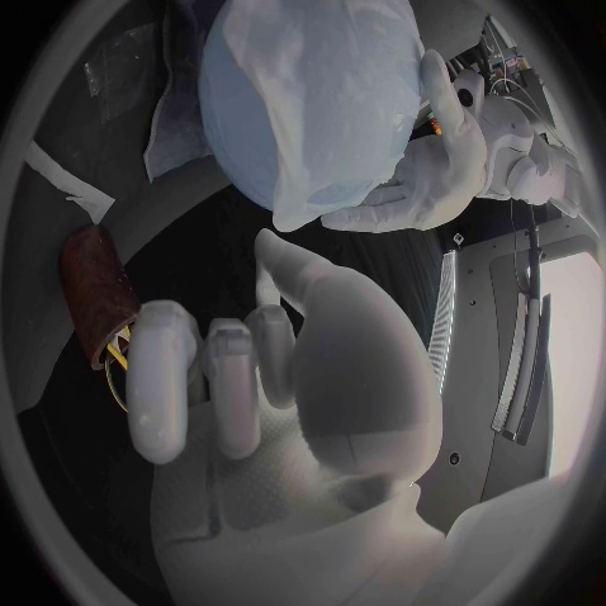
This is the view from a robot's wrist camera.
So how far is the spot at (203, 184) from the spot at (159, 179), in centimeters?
Somewhere around 9.1 centimeters.
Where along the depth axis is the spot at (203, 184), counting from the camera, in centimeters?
Maybe 22.6 centimeters.
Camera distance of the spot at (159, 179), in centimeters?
It's roughly 14.3 centimeters from the lens.
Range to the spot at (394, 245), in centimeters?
The camera is 118.6 centimeters from the spot at (394, 245).
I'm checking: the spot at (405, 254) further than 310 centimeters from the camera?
No.
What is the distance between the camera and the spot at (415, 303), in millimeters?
Estimated at 1326 millimeters.
